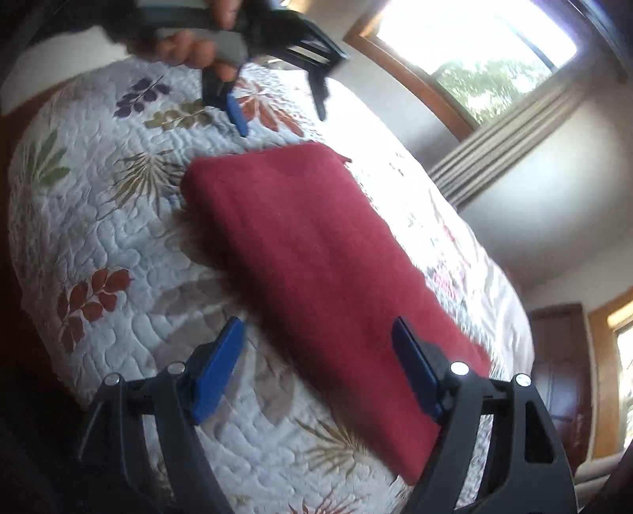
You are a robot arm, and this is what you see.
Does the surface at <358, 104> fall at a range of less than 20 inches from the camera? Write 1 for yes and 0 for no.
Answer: 0
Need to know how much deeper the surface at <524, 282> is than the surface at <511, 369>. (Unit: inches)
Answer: 32.7
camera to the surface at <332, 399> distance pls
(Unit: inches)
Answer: 6.7
